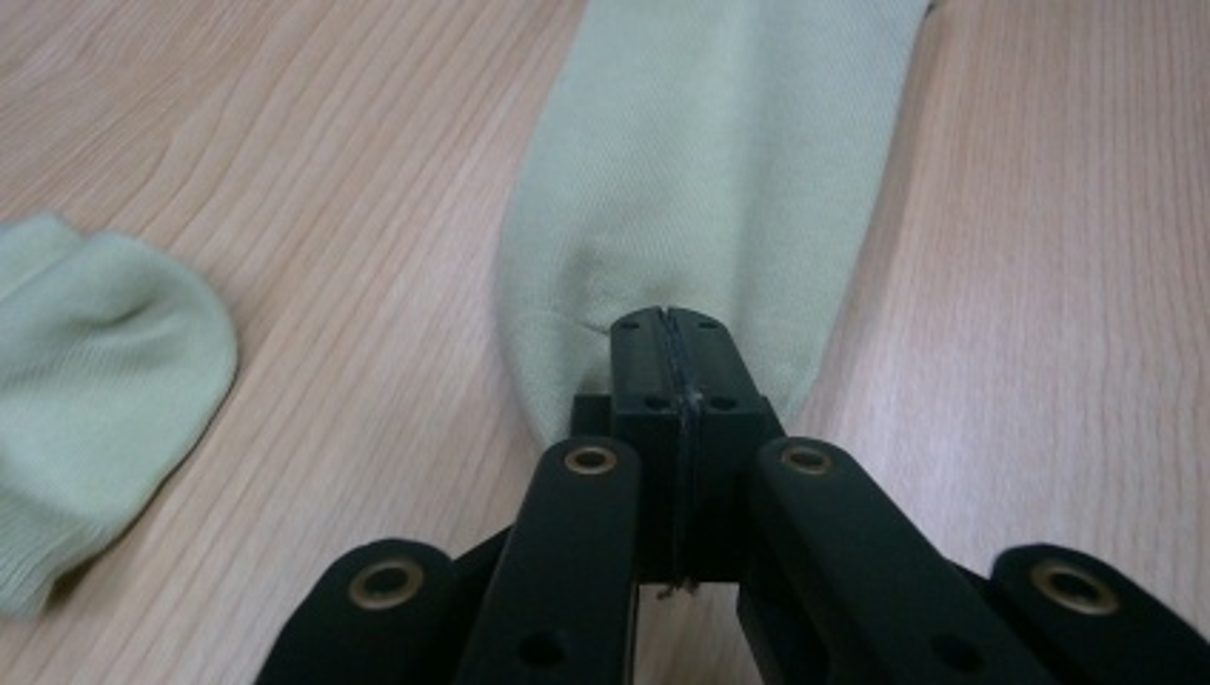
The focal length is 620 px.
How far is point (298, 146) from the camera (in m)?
0.150
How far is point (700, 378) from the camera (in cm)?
8.3
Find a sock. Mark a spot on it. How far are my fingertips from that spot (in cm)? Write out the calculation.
Where the fingertips would meet: at (658, 384), depth ≈ 11.4 cm
Sock: at (714, 186), depth ≈ 11.9 cm
Ahead = object depth − fingertip depth = 11.9 − 11.4 = 0.5 cm
Right of the fingertips ≈ 1.1 cm
Down from the fingertips ≈ -3.7 cm
Straight-line distance = √(ahead² + right² + down²) = √(0.5² + 1.1² + (-3.7)²) = 3.9 cm
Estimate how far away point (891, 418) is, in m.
0.109
